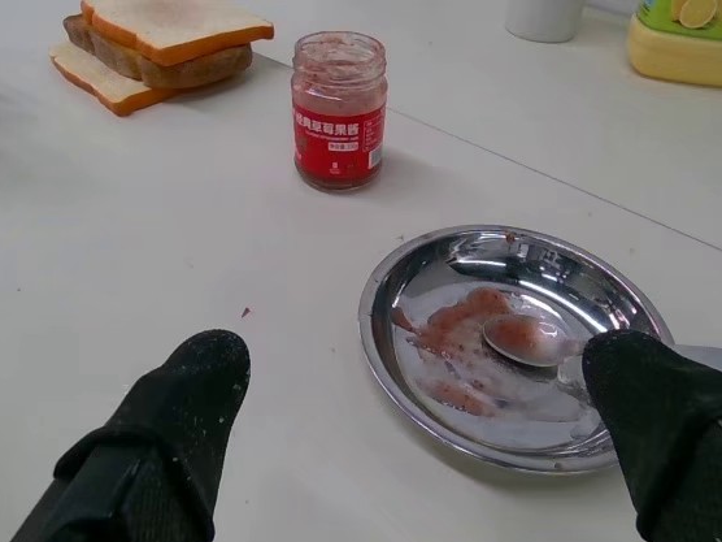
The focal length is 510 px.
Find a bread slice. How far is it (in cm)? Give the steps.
Position in the image: (169, 31)
Edges: (100, 33), (273, 33)
Apparent span = 273 - 100 = 173 px
Real span ≈ 13.5 cm
Distance = focal length * real span / apparent span = 510 * 13.5 / 173 = 39.8 cm
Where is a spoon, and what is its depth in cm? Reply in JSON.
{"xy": [523, 338], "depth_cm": 25.5}
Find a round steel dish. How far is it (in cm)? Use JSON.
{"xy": [549, 278], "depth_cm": 27.4}
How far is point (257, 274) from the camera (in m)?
0.278
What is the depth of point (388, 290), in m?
0.256
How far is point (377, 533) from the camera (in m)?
0.192
